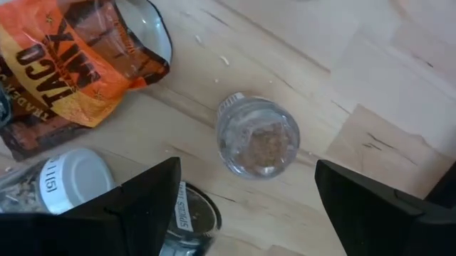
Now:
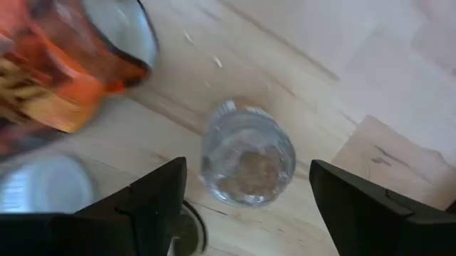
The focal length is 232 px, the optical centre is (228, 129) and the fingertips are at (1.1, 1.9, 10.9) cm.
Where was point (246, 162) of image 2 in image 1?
[258, 138]
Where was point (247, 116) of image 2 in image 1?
[256, 101]
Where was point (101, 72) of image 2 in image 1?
[128, 69]
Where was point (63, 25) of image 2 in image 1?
[96, 24]
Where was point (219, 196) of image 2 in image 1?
[236, 170]
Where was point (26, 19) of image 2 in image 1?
[59, 23]
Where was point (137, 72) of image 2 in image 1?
[159, 69]
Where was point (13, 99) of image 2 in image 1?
[42, 99]
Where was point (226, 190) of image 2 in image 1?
[242, 164]
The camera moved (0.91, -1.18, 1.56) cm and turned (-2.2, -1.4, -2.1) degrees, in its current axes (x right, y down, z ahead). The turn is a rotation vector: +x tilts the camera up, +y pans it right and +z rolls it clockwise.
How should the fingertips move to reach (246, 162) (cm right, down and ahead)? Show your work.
Same point in image 1: (258, 138)
Lens distortion: small
Without the rotation = (258, 138) rotated by (2.2, 1.4, 2.1) degrees = (264, 130)
Disparity in y = 130 - 162 = -32 px
Pixels from centre = 130 - 129 = 1 px
Depth = (focal length × move down - pixels from centre × move ahead) / disparity = (232 × (-1.18) - 1 × 1.56) / (-32) = (-273.76 - 1.56) / (-32) = -275.32 / (-32) = 8.6 cm
Right of the camera = (x - centre x) × depth / focal length = (246 - 228) × 8.6 / 232 = 0.7 cm
Down from the camera = (y - centre y) × depth / focal length = (162 - 129) × 8.6 / 232 = 1.2 cm
From the fingertips = (right, down, depth) - fingertips = (0.7, 1.2, 8.6) - (1.1, 1.9, 10.9) = (-0.4, -0.7, -2.3) cm
Would the fingertips close on that exact spot? maybe
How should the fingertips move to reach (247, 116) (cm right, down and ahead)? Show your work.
Same point in image 1: (256, 101)
Lens distortion: small
Without the rotation = (256, 101) rotated by (2.2, 1.4, 2.1) degrees = (263, 93)
Disparity in y = 93 - 116 = -23 px
Pixels from centre = 93 - 129 = -36 px
Depth = (focal length × move down - pixels from centre × move ahead) / disparity = (232 × (-1.18) - (-36) × 1.56) / (-23) = (-273.76 - (-56.16)) / (-23) = -217.6 / (-23) = 9.5 cm
Right of the camera = (x - centre x) × depth / focal length = (247 - 228) × 9.5 / 232 = 0.8 cm
Down from the camera = (y - centre y) × depth / focal length = (116 - 129) × 9.5 / 232 = -0.5 cm
From the fingertips = (right, down, depth) - fingertips = (0.8, -0.5, 9.5) - (1.1, 1.9, 10.9) = (-0.3, -2.4, -1.4) cm
Would the fingertips close on that exact spot? no
